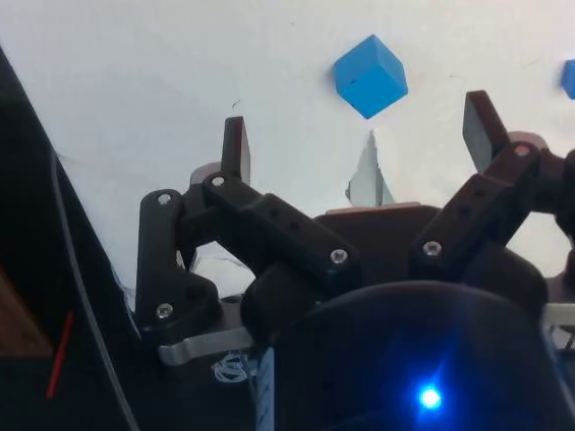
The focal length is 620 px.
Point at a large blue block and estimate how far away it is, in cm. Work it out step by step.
Location: (369, 74)
Endpoints: (343, 98), (397, 58)
Size in pixels = √((397 - 343)² + (98 - 58)²) = 67 px
Physical size ≈ 6.7 cm
Distance from the camera = focal length · physical size / size in pixels = 620 · 6.7 / 67 = 62.0 cm
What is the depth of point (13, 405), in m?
1.10
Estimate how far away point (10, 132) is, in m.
1.48
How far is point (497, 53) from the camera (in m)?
0.61
